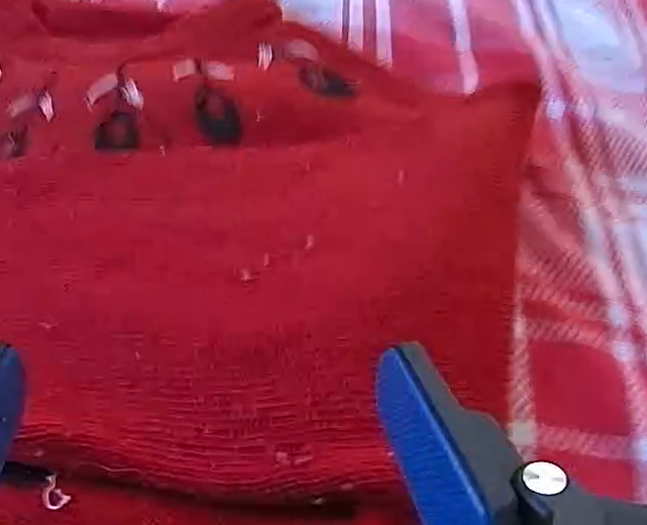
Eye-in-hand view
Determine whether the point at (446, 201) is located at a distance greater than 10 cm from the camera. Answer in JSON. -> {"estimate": true}
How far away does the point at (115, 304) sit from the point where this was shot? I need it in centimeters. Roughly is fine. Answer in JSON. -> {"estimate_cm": 18}
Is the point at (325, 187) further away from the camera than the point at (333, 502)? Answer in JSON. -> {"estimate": true}
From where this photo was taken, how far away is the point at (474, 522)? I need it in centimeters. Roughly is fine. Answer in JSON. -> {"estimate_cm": 8}
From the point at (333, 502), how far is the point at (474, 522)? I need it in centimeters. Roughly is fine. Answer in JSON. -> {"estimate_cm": 6}
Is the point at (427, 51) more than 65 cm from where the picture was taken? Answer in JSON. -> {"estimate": false}
